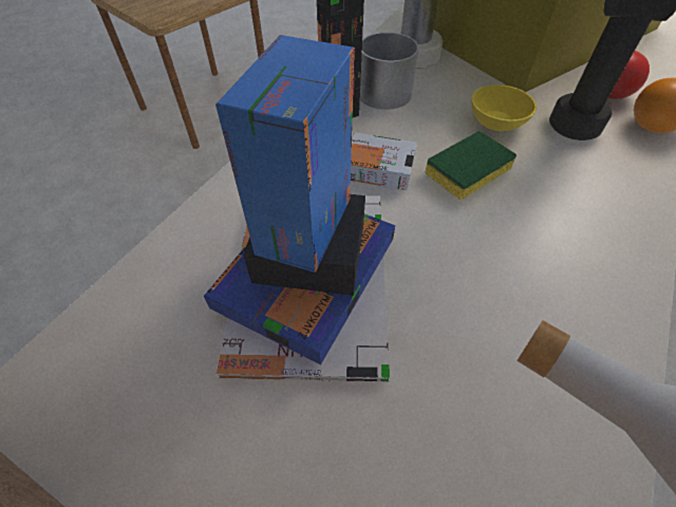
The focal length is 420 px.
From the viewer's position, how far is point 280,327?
39.0 cm

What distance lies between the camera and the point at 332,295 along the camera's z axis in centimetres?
41.1

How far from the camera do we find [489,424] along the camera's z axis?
1.222 ft

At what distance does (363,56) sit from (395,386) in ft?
1.548

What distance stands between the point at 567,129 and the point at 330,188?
1.479ft

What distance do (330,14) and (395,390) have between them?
0.444 m

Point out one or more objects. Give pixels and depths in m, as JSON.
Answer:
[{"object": "box", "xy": [292, 147], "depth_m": 0.265}, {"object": "sponge", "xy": [469, 164], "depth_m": 0.546}, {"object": "bowl", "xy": [502, 107], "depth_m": 0.654}]

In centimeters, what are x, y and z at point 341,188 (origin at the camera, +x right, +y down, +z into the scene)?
(0.3, -5.9, 37.8)

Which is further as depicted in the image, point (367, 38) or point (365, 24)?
point (365, 24)

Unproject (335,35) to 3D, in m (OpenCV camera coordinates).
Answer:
(-0.003, -0.279, 0.537)

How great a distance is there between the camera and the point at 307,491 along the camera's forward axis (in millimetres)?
340

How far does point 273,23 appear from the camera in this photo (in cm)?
229.3

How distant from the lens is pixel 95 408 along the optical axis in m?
0.381

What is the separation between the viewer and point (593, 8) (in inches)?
25.42

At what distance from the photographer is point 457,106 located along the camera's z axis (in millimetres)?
670

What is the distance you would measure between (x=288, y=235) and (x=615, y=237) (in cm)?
40.8

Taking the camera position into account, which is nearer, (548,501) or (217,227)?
(548,501)

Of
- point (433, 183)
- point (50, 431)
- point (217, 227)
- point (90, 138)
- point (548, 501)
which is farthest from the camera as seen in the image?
point (90, 138)
